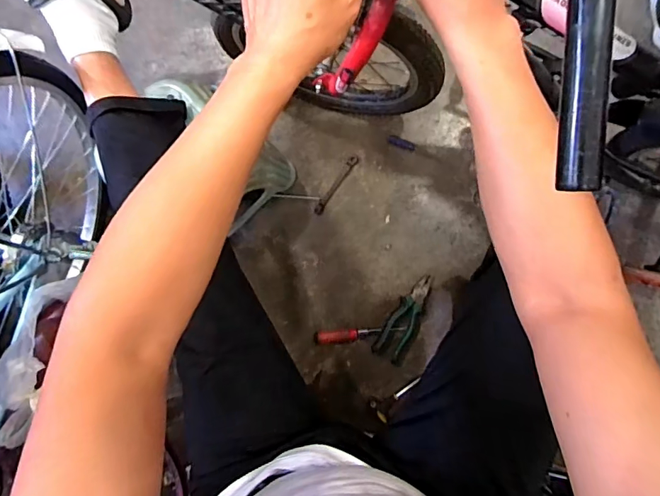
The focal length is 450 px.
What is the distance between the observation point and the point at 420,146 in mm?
931

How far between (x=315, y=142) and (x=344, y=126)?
69 mm

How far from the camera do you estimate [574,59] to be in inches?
8.83

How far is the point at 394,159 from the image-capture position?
3.095 ft

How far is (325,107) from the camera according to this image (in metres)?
0.944

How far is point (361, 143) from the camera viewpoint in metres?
0.944

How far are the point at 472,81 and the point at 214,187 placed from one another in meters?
0.220

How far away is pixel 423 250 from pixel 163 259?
0.703 meters

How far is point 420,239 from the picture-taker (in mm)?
938

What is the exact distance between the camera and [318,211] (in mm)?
943

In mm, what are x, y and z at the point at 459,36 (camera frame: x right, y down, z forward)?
(102, -166, 352)

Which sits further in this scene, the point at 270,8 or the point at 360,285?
the point at 360,285

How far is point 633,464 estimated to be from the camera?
261mm

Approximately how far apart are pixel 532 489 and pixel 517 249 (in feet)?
0.786

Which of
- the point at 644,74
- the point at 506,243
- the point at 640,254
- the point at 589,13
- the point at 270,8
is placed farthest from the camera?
the point at 640,254

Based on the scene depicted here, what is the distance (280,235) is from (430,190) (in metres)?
0.330

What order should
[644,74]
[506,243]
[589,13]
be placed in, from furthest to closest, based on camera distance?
[644,74]
[506,243]
[589,13]

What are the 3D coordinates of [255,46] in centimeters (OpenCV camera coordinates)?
(-5.6, -15.4, 34.1)

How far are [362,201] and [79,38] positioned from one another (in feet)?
1.833

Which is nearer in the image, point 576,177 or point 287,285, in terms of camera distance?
point 576,177

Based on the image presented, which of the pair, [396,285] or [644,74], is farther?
[396,285]

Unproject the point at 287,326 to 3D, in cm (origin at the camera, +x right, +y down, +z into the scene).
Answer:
(-9.1, 16.6, 94.8)

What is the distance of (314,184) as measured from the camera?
94.6 cm
